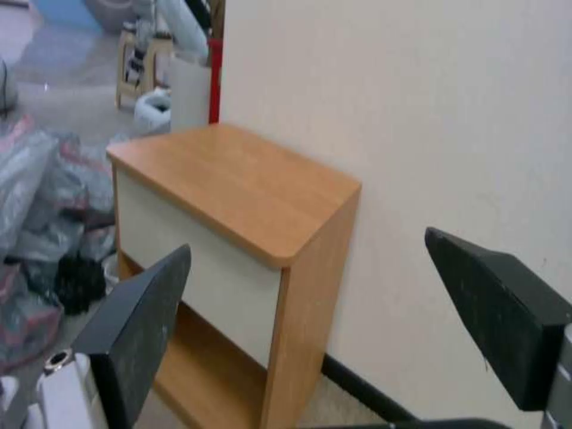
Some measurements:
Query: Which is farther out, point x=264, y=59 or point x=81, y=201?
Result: point x=81, y=201
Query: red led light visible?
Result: no
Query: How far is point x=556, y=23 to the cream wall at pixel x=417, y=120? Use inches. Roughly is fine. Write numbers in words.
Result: eight inches
